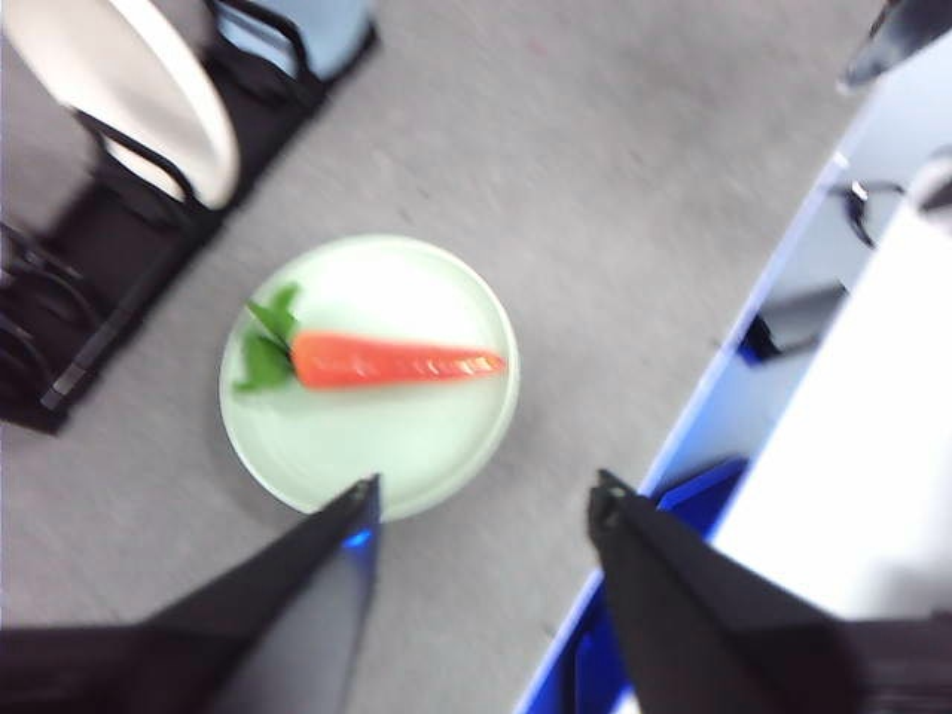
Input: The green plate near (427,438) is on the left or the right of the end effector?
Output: left
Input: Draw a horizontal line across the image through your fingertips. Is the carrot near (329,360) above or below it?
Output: above
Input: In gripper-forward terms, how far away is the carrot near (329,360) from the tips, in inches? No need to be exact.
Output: about 12 inches
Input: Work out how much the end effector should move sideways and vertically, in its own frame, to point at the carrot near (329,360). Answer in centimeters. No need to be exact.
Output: left by 11 centimeters; down by 9 centimeters
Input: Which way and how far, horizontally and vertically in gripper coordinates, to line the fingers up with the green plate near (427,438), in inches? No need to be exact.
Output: left by 2 inches; down by 6 inches
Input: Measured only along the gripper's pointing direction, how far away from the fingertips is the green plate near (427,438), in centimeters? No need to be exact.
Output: about 30 centimeters
